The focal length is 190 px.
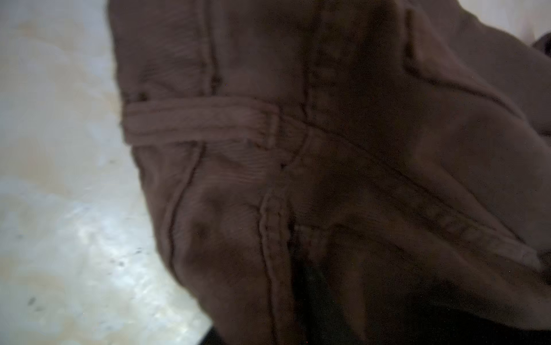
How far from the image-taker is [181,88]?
0.078m

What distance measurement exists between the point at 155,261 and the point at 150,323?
0.091 ft

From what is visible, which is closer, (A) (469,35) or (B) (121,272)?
(B) (121,272)

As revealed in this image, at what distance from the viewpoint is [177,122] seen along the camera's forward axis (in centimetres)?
7.9

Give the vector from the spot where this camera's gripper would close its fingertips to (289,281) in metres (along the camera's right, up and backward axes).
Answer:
(0.005, 0.010, 0.019)

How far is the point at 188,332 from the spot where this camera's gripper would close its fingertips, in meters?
0.052

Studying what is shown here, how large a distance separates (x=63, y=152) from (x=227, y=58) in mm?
80

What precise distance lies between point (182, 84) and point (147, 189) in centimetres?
4.4

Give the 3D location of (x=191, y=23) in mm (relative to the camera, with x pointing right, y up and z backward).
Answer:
(-33, 53, -74)

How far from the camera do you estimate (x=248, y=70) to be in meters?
0.079

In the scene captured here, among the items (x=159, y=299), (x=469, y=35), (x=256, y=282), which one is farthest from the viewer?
(x=469, y=35)

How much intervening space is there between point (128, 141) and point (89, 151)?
0.066 ft

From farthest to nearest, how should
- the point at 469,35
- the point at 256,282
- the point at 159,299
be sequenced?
the point at 469,35, the point at 159,299, the point at 256,282

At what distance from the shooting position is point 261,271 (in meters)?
0.074

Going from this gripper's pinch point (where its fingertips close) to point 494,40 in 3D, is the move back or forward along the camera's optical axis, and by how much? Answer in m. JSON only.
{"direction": "forward", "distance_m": 0.061}

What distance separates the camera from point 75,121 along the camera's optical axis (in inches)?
3.28

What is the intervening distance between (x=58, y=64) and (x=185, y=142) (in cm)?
6.2

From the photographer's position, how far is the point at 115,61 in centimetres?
8.4

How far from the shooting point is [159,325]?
3.70 inches

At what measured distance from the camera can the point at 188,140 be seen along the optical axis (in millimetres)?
80

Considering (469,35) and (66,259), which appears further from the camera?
(469,35)

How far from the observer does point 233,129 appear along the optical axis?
0.080 meters

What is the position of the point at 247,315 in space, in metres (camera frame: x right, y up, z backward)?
(-0.010, -0.046, -0.065)

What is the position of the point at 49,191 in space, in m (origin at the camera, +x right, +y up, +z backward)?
(-0.096, -0.008, -0.081)

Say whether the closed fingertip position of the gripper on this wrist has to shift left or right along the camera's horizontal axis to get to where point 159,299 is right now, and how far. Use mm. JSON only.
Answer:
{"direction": "left", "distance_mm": 57}

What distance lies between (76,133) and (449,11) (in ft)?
0.800
